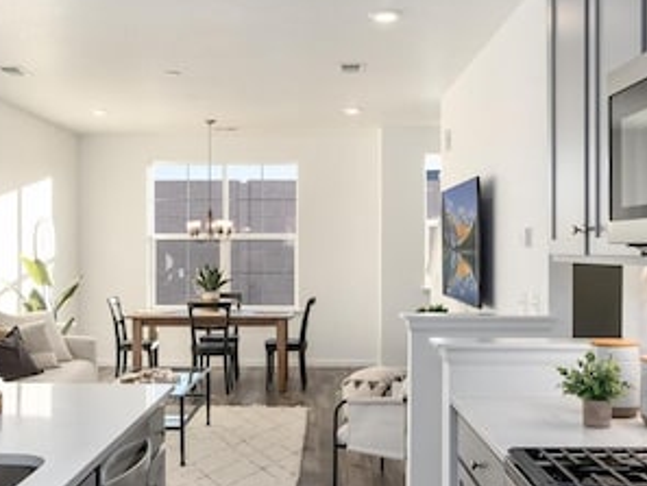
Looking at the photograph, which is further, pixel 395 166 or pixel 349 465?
pixel 395 166

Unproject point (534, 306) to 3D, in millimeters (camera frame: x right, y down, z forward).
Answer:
(1013, 307, 3999)

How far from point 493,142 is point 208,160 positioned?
5138 millimetres

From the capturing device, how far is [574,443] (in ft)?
6.91

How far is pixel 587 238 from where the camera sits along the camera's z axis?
248cm

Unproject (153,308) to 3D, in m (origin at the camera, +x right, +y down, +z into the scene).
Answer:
(-1.95, 0.75, 9.27)

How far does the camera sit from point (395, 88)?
6735mm

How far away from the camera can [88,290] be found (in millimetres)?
9381

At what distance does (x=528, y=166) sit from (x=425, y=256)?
4897 mm

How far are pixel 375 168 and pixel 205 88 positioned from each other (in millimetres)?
3226

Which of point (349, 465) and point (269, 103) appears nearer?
point (349, 465)

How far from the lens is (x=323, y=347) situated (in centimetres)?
943

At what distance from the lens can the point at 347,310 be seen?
9.41m

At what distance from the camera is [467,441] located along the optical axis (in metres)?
2.54

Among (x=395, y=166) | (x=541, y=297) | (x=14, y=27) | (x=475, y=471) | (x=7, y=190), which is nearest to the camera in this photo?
(x=475, y=471)

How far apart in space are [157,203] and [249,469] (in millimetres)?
5085

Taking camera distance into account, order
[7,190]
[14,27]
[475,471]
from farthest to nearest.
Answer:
[7,190], [14,27], [475,471]

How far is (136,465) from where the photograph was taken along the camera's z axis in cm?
244

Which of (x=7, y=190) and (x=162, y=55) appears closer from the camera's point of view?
(x=162, y=55)

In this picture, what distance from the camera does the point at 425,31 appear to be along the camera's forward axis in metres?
4.91

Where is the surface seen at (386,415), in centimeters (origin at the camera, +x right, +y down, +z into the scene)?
(34, 93, 441)

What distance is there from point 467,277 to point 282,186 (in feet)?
14.5

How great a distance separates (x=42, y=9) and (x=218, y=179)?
5266 millimetres
